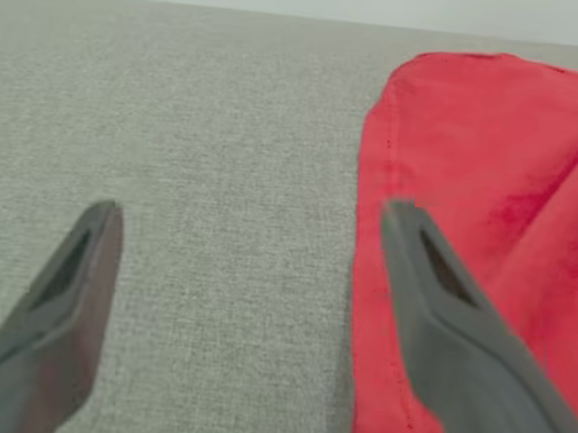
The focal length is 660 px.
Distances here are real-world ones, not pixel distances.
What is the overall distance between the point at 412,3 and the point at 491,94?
34.0cm

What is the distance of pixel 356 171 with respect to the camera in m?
0.272

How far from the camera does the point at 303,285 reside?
0.220 m

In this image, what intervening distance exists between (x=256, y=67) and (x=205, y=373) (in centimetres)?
20.2

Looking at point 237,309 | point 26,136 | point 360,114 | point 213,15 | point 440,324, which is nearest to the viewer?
point 440,324

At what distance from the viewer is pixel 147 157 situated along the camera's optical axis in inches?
10.49

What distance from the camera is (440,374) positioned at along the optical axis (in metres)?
0.082

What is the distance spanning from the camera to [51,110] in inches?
11.49

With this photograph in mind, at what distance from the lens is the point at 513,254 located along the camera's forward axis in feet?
0.694

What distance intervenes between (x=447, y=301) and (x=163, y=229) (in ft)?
0.541

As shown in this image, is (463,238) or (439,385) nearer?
(439,385)

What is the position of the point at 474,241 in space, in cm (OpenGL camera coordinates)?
(6.2, -0.8, -22.3)

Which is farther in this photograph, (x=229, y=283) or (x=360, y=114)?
(x=360, y=114)

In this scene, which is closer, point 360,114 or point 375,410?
point 375,410

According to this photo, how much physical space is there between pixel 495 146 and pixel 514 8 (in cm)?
39.6

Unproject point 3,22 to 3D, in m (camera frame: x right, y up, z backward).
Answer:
(-0.180, 0.123, -0.386)

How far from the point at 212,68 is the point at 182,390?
7.90 inches

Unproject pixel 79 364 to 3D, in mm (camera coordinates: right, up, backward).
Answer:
(-28, -19, -82)

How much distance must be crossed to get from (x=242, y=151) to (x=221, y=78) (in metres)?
0.073

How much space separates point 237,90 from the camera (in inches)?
12.69

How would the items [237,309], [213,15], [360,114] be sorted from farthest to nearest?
[213,15], [360,114], [237,309]

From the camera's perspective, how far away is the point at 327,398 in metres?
0.191

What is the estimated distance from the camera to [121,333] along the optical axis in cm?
19.9
